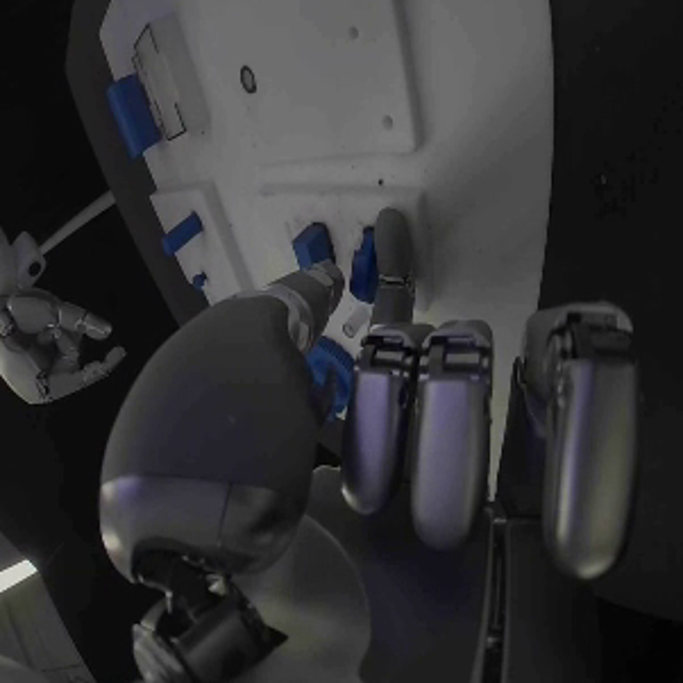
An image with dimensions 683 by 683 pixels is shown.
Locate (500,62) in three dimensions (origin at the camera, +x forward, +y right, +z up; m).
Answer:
(0.076, 0.053, 0.071)

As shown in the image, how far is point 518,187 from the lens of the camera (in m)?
0.097

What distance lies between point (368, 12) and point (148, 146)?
0.803 feet

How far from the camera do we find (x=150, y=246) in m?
0.505

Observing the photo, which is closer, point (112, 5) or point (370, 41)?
point (370, 41)

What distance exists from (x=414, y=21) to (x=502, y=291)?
0.096 meters

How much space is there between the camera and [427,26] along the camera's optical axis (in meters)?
0.082

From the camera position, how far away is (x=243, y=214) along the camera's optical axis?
22.4 centimetres

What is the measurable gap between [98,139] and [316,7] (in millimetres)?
577

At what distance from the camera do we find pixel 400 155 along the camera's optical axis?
4.71 inches

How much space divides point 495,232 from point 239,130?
0.520ft

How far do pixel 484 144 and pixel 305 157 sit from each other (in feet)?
0.282

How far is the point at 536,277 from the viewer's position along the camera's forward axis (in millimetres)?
112

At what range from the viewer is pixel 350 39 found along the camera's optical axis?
0.092 m

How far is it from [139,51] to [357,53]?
182mm

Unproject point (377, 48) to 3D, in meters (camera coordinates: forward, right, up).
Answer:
(0.089, 0.014, 0.082)

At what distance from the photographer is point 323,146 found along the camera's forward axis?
0.429ft

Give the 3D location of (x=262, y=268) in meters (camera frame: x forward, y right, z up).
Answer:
(0.253, -0.068, 0.049)

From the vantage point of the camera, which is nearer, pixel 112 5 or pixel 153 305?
pixel 112 5

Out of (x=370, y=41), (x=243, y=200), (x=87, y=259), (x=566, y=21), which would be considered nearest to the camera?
(x=566, y=21)

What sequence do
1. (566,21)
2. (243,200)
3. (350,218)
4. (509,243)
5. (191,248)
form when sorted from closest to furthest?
(566,21)
(509,243)
(350,218)
(243,200)
(191,248)

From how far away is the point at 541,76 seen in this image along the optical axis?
0.232 ft
